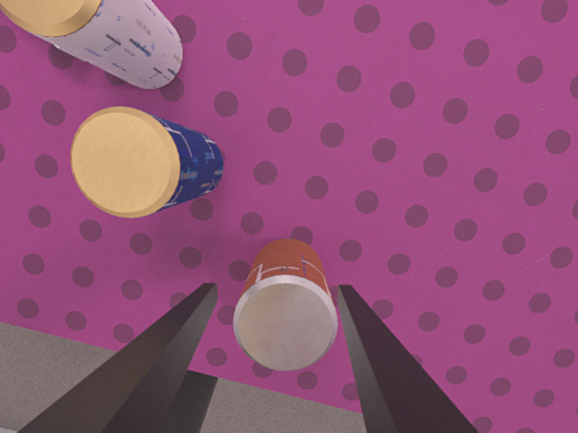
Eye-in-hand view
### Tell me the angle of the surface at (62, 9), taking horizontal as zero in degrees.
0 degrees

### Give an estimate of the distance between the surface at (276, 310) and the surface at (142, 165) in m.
0.126 m

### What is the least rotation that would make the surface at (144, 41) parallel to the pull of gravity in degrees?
0 degrees

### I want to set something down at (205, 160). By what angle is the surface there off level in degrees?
90 degrees

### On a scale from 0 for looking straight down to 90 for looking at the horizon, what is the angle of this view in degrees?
10 degrees

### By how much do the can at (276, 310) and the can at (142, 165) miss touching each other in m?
0.077 m

